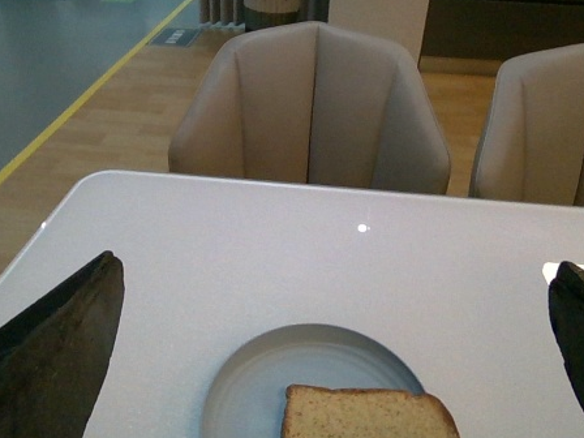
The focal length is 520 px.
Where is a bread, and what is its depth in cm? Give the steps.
Pixel: (389, 430)
Edges: (282, 427), (455, 427)
Size in pixels = 455 − 282 = 173 px
True size ≈ 13.6 cm
Depth = focal length × true size ÷ size in pixels = 520 × 13.6 ÷ 173 = 40.9 cm
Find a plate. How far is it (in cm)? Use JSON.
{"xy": [329, 356], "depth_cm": 49.3}
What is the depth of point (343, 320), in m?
0.549
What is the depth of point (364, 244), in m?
0.671
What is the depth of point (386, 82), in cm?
88.1
